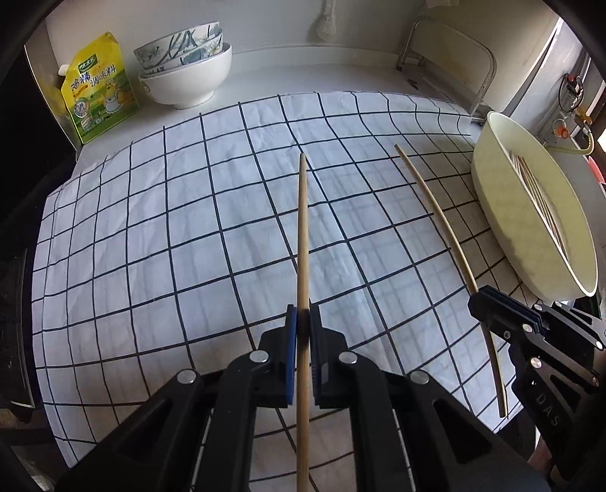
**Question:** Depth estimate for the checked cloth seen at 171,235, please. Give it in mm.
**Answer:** 175 mm.

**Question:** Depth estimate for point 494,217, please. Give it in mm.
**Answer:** 184 mm.

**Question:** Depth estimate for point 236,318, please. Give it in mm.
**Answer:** 154 mm.

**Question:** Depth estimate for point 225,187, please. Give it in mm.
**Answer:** 196 mm.

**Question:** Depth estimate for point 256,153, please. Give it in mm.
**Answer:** 216 mm.

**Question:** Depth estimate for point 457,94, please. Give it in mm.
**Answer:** 296 mm.

